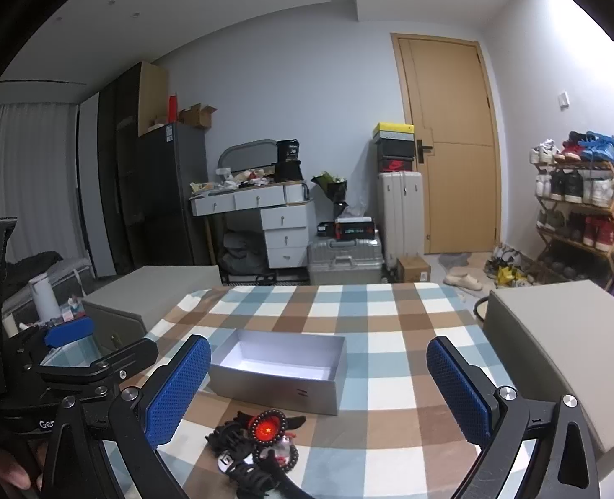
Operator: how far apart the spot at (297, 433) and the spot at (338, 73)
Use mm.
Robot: The distance separating the spot at (297, 433) and the spot at (338, 73) is roughly 2452 mm.
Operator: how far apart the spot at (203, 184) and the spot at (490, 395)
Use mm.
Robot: The distance separating the spot at (203, 184) and the spot at (490, 395) is roughly 2365 mm.
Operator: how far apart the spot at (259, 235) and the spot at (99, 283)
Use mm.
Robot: The distance separating the spot at (259, 235) and the spot at (99, 283) is roughly 2171 mm.
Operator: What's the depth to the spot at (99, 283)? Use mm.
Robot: Relative to the camera, the spot at (99, 283) sits at a depth of 2355 mm.
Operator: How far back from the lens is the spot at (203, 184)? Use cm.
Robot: In this image, the depth of the spot at (203, 184) is roughly 212.0 cm.
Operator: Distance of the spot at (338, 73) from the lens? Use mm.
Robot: The spot at (338, 73) sits 1899 mm from the camera.
